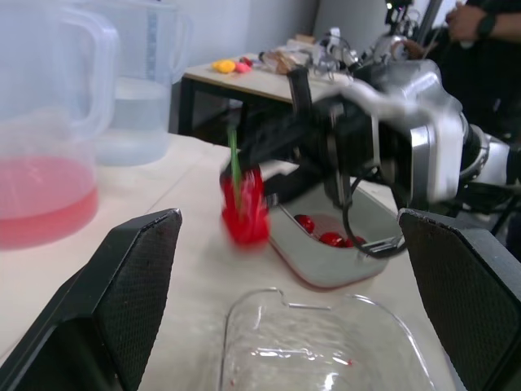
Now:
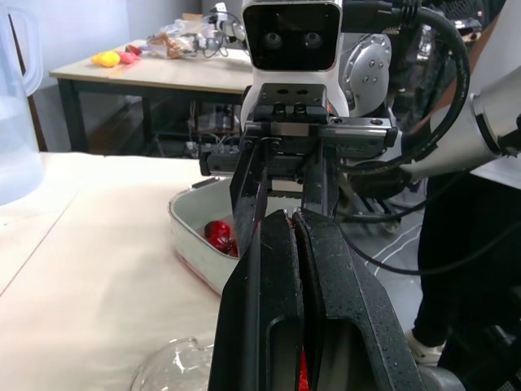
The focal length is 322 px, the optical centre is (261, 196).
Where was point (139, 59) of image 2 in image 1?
[250, 70]
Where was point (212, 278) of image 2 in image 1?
[296, 258]
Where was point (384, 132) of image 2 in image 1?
moved
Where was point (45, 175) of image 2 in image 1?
[167, 150]
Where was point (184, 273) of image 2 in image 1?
[269, 250]
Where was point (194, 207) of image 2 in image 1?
hidden
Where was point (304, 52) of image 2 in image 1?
moved
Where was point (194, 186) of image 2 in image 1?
hidden
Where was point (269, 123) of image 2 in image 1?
moved
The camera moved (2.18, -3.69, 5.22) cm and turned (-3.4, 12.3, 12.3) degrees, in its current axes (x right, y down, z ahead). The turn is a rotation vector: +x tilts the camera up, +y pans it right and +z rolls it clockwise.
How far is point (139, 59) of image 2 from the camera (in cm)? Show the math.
Same point in image 1: (250, 70)
Lens distortion: small
With the camera's turn undone = (250, 70) rotated by (3.4, -12.3, -12.3) degrees = (147, 55)
Parallax in x = 147 − 139 = 8 px, too small to triangulate
Depth ≈ 133.4 cm
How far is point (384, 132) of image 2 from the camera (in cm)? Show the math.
Same point in image 1: it moved, so can't triangulate
Depth ≈ 15.5 cm
